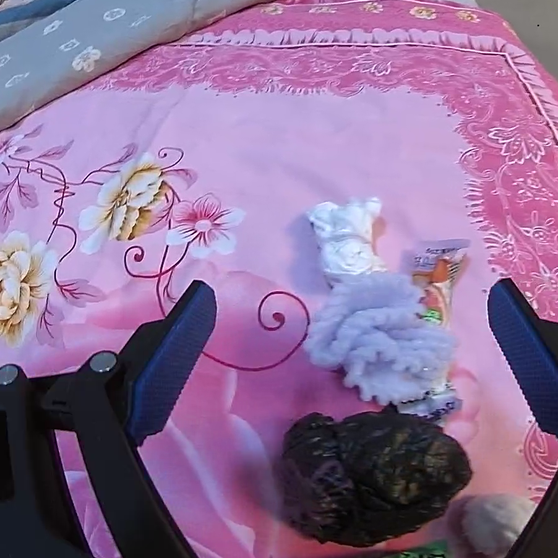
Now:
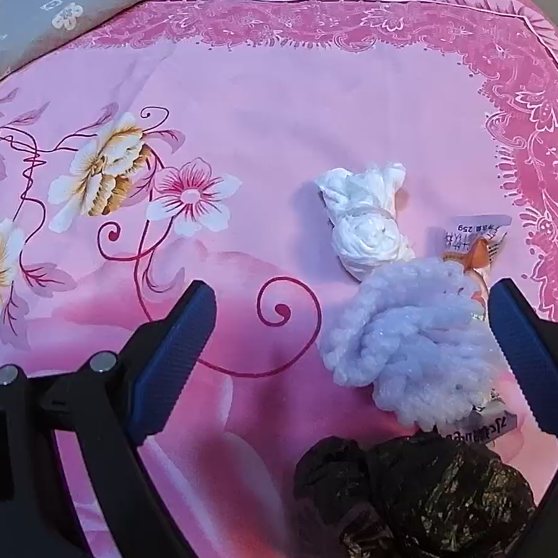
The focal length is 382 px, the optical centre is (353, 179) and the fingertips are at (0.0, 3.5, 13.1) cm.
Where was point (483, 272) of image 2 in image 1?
[442, 286]
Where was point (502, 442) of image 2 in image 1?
[459, 427]
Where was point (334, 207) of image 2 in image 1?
[321, 234]
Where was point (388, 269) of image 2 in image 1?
[351, 279]
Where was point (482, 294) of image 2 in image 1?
[439, 303]
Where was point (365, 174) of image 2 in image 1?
[347, 207]
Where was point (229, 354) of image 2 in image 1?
[233, 352]
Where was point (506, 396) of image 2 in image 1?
[463, 389]
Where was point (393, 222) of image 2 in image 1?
[369, 246]
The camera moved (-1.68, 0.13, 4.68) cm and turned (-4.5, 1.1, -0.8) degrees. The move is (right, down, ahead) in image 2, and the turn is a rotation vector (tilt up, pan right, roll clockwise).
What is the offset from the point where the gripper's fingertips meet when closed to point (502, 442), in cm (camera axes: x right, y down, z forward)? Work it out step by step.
In image 1: (459, 427)
Lens distortion: too large to triangulate
Estimated depth ≈ 13.8 cm
Right of the camera ≈ 7.0 cm
Down from the camera ≈ 12.5 cm
Offset = (right, down, depth) − fingertips = (7.0, 12.5, 13.8) − (0.0, 3.5, 13.1) = (7.0, 9.0, 0.7) cm
Between the fingers? no
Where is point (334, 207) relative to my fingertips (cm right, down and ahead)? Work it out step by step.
In image 1: (321, 234)
Lens distortion: small
Without the rotation = (321, 234) rotated by (4.5, -1.1, 0.8) degrees = (313, 203)
Disparity in x = 313 − 334 = -21 px
Pixels from centre = 313 − 353 = -40 px
Depth = (focal length × move right − pixels from centre × move ahead) / disparity = (382 × (-1.68) − (-40) × 4.68) / (-21) = (-641.76 − (-187.2)) / (-21) = -454.56 / (-21) = 21.6 cm
Right of the camera = (x − centre x) × depth / focal length = (334 − 353) × 21.6 / 382 = -1.1 cm
Down from the camera = (y − centre y) × depth / focal length = (207 − 179) × 21.6 / 382 = 1.6 cm
Offset = (right, down, depth) − fingertips = (-1.1, 1.6, 21.6) − (0.0, 3.5, 13.1) = (-1.1, -1.9, 8.5) cm
Between the fingers? no
